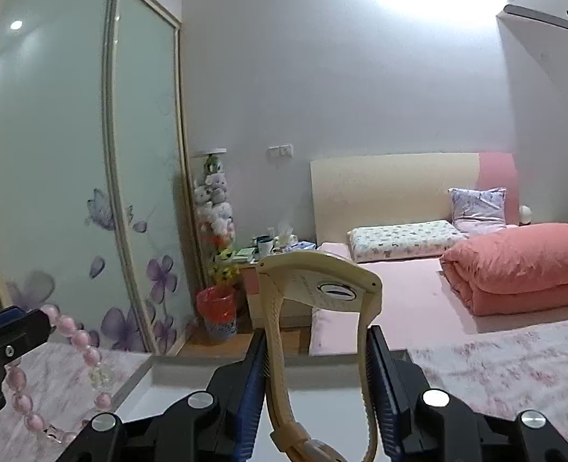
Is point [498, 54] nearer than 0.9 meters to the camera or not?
No
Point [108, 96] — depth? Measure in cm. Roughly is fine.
Approx. 141 centimeters
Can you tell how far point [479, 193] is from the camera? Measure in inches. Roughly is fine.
Approx. 76 inches
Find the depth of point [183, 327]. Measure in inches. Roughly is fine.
Approx. 81 inches
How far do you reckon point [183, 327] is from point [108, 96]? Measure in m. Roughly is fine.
Approx. 1.47 meters
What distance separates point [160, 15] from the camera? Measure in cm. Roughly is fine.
Approx. 185 centimeters
